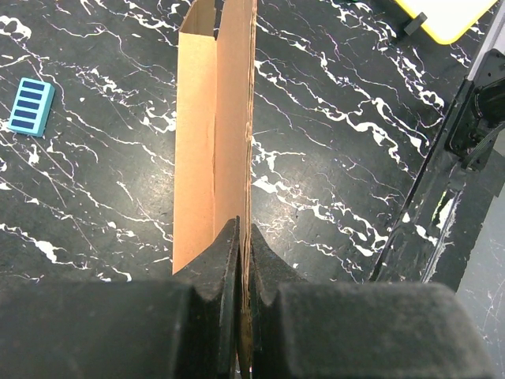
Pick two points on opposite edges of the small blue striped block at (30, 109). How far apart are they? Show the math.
Real span ≈ 6.0 cm
Edges: (24, 134), (38, 80)
Span in the image = √((38 − 24)² + (134 − 80)²) = 56 px
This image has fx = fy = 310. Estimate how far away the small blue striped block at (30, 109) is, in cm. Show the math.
Depth = focal length × real span / span in the image = 310 × 6.0 / 56 = 33.2 cm
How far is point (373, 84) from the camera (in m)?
0.438
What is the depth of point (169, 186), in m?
0.359
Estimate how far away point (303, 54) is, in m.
0.419
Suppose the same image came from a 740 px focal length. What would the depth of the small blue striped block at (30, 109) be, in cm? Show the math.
Depth = focal length × real span / span in the image = 740 × 6.0 / 56 = 79.3 cm
